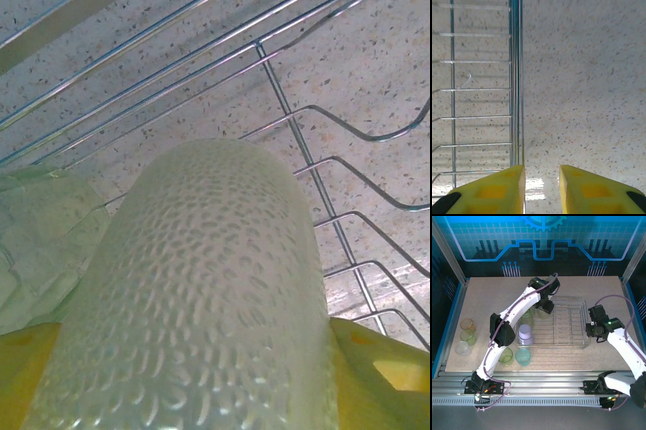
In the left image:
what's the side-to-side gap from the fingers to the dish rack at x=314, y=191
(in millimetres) 79 millimetres to the right.
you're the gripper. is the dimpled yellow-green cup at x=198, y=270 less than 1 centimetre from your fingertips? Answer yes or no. No.
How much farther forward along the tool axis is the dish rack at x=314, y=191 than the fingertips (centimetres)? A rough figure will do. 13 centimetres.
